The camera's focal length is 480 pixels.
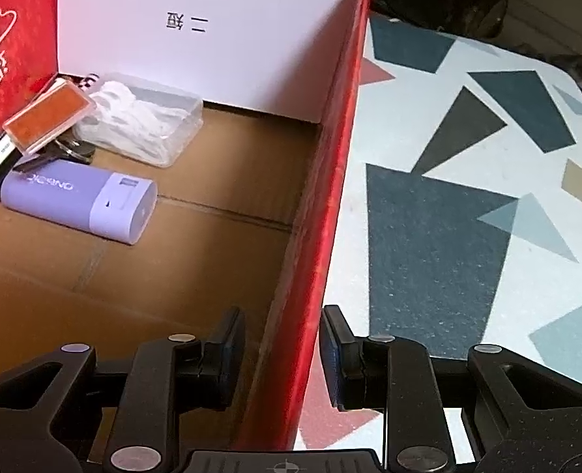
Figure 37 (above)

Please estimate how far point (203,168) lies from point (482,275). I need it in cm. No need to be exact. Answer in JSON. {"value_cm": 19}
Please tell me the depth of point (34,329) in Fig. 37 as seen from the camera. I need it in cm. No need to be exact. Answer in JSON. {"value_cm": 21}
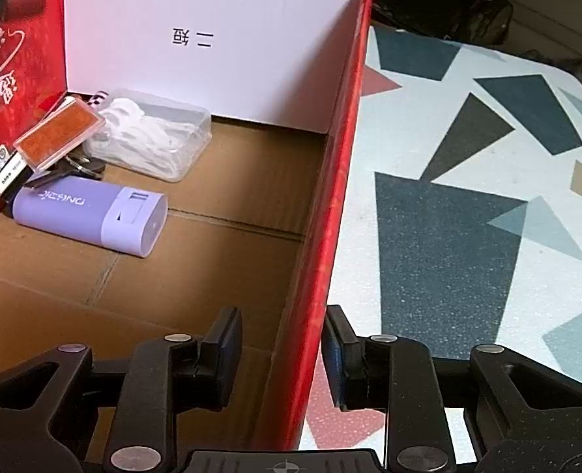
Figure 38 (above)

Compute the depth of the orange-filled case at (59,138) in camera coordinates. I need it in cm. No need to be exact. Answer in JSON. {"value_cm": 26}
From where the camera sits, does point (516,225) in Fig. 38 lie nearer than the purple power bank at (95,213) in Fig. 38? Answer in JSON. {"value": false}
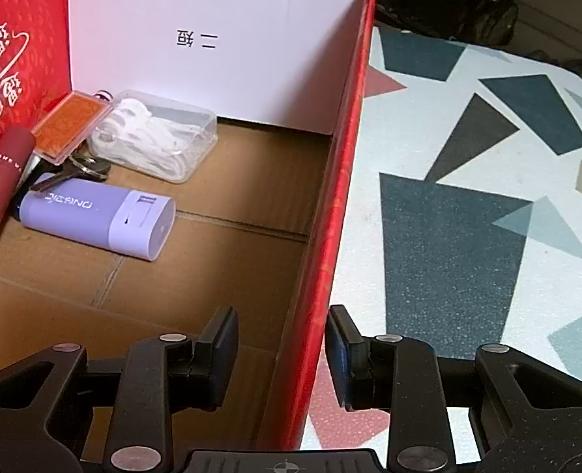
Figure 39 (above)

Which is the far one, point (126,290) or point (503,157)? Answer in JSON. {"value": "point (503,157)"}
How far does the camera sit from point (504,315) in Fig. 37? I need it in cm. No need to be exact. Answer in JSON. {"value_cm": 27}
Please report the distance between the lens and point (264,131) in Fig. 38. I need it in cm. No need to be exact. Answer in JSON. {"value_cm": 34}
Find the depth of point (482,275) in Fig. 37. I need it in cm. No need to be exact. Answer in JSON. {"value_cm": 28}
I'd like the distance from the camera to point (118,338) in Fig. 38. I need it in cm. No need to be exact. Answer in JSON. {"value_cm": 22}
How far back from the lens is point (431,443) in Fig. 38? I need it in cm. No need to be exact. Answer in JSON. {"value_cm": 6}
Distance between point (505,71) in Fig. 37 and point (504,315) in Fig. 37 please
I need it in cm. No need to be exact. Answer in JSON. {"value_cm": 32}
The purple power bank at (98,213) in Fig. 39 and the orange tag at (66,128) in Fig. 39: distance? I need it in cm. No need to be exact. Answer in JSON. {"value_cm": 8}
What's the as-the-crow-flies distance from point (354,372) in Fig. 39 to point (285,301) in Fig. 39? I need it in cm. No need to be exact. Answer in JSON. {"value_cm": 16}
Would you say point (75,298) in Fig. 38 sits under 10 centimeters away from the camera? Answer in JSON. {"value": false}
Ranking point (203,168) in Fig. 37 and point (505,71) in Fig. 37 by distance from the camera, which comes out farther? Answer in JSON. {"value": "point (505,71) in Fig. 37"}
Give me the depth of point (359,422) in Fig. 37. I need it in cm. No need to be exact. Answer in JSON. {"value_cm": 21}
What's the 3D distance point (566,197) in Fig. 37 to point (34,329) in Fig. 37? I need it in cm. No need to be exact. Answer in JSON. {"value_cm": 38}
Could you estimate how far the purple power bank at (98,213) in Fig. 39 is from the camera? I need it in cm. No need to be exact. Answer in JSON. {"value_cm": 25}
